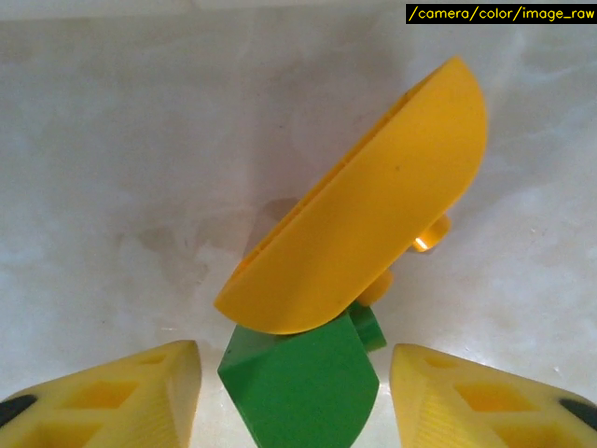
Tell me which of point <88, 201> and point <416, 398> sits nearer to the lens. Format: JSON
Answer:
{"result": "point <416, 398>"}
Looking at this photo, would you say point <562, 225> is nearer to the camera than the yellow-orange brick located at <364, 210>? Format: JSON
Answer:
{"result": false}
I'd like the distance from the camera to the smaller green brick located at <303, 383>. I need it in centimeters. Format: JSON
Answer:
{"result_cm": 7.3}
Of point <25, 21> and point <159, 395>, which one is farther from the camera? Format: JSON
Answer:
{"result": "point <25, 21>"}
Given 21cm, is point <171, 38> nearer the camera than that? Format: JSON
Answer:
{"result": true}
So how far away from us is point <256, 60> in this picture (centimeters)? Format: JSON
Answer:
{"result_cm": 9.4}
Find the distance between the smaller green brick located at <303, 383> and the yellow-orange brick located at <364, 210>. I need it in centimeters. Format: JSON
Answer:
{"result_cm": 3.6}
